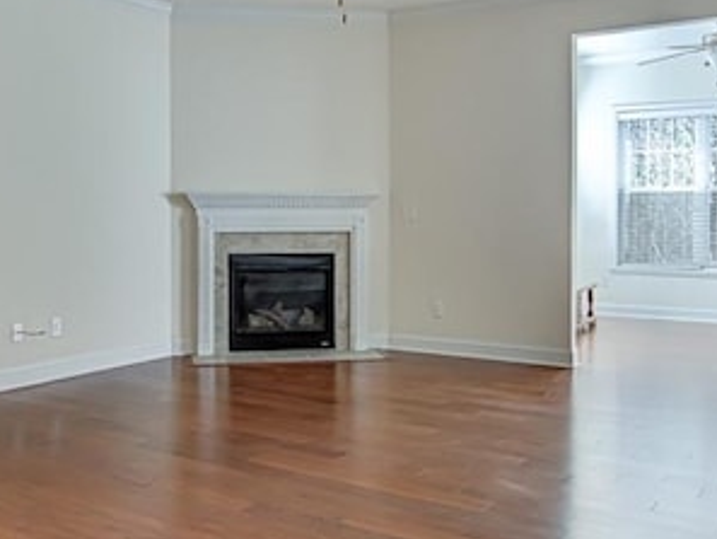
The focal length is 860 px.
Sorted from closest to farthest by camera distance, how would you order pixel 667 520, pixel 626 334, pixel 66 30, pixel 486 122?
pixel 667 520 → pixel 66 30 → pixel 486 122 → pixel 626 334

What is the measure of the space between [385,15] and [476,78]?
36.9 inches

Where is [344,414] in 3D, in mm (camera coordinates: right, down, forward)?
(-90, 794, 4795)

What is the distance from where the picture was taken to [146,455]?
3.92 m

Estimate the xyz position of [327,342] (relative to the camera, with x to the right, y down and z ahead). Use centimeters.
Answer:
(-26, 57, 681)

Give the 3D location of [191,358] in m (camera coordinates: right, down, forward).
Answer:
(-1.25, 0.66, 6.39)

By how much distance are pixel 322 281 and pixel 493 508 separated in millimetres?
3655

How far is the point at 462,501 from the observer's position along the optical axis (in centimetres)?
341

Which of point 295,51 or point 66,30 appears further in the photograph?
point 295,51

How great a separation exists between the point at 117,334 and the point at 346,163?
2255 mm

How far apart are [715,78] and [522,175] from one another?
361 centimetres

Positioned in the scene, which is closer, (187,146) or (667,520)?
(667,520)

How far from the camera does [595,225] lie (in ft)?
32.0

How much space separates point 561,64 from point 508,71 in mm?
394

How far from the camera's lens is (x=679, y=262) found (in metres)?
9.37

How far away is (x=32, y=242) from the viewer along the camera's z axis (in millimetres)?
5394

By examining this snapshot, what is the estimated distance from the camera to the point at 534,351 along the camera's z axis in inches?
255

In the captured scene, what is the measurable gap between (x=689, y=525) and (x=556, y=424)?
4.68 feet

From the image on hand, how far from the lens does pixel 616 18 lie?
606 cm

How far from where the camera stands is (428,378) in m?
5.83

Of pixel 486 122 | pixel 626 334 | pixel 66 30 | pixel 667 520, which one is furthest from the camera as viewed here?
pixel 626 334

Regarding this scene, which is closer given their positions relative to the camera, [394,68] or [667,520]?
[667,520]

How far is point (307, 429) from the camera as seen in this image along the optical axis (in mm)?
4463
